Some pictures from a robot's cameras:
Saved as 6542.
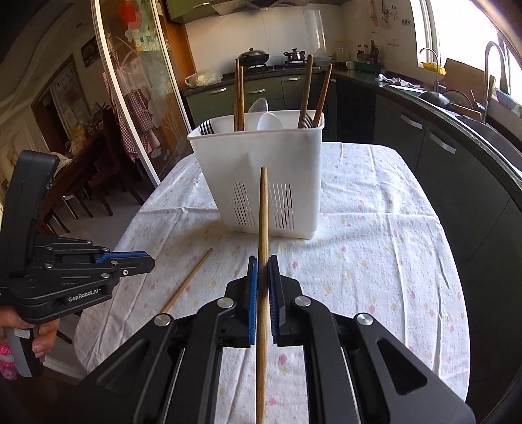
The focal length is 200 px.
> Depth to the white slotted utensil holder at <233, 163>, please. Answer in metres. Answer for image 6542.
0.206 m
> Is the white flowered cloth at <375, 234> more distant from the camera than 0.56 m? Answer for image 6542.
no
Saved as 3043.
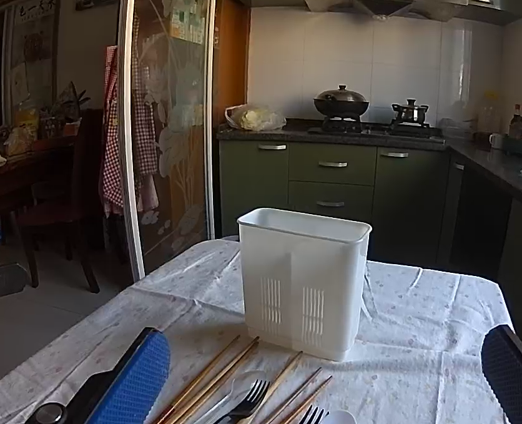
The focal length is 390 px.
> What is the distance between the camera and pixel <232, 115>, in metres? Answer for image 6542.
0.228 m
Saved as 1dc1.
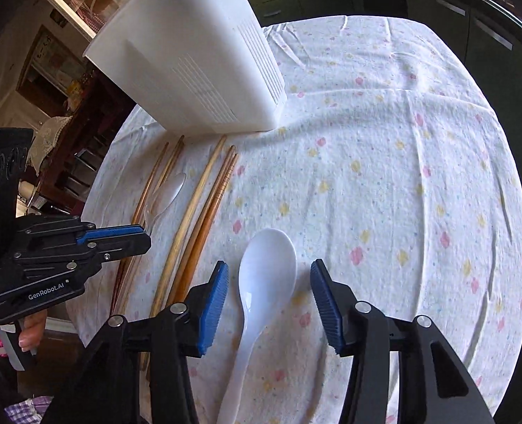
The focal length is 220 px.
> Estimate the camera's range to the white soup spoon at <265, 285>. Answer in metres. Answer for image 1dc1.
0.128 m
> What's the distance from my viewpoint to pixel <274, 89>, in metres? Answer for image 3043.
2.522 m
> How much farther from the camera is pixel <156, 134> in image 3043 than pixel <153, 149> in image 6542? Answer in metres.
0.397 m
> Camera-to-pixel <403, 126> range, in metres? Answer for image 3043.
2.107 m
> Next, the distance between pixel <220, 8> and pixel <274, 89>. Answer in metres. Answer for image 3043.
0.723 m
